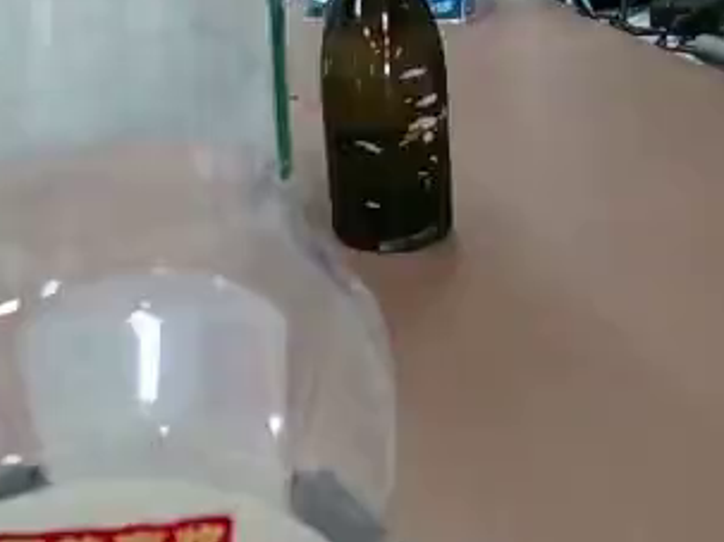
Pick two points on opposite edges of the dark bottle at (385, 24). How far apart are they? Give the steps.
Actual size ≈ 7.2 cm
Opposite edges: (325, 26), (435, 23)
Apparent size = √((435 − 325)² + (26 − 23)²) = 110 px
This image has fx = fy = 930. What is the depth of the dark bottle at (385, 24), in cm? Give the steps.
Depth = focal length × actual size ÷ apparent size = 930 × 7.2 ÷ 110 = 60.9 cm
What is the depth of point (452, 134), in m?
0.865
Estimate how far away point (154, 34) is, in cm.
10.9
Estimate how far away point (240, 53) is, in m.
0.115
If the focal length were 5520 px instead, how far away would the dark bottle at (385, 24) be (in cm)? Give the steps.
Depth = focal length × actual size ÷ apparent size = 5520 × 7.2 ÷ 110 = 361.3 cm
